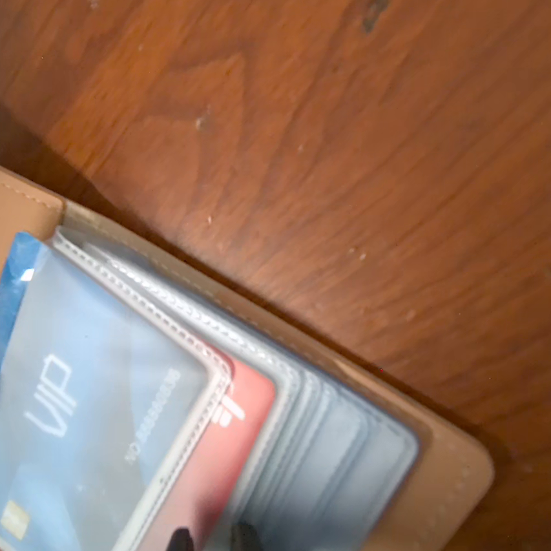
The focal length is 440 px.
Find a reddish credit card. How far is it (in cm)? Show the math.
Pixel: (193, 505)
Edge pixels: (168, 493), (218, 518)
Size in the image = sqrt((218 - 168)^2 + (518 - 493)^2) = 56 px
True size ≈ 1.3 cm
Distance = focal length * true size / size in the image = 440 * 1.3 / 56 = 10.2 cm
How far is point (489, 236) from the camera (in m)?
0.069
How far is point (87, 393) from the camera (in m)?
0.106
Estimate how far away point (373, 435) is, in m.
0.080
